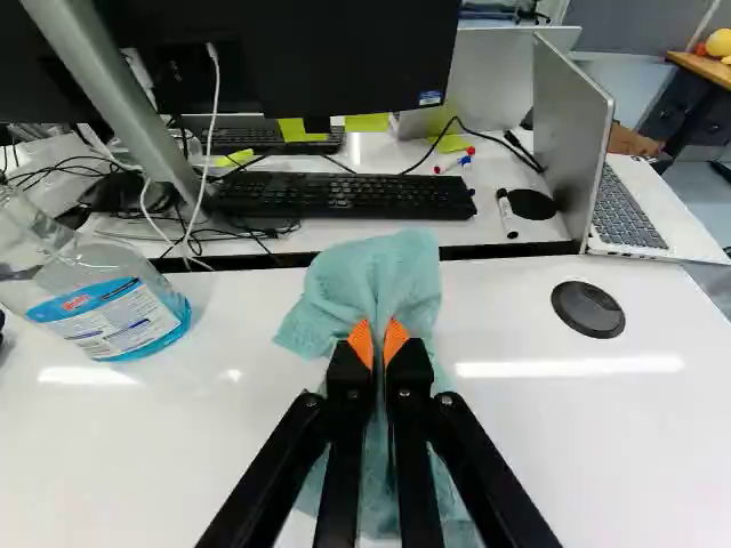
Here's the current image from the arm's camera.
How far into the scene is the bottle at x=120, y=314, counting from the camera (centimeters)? Around 27.0 cm.
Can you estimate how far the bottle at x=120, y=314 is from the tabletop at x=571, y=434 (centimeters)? Around 46.8 cm.
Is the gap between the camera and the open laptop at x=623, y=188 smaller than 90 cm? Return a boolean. True
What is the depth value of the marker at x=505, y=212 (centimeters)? Around 45.8 cm.
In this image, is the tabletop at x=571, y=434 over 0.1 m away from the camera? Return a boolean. True
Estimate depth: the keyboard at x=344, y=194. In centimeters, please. Around 45.8 cm.
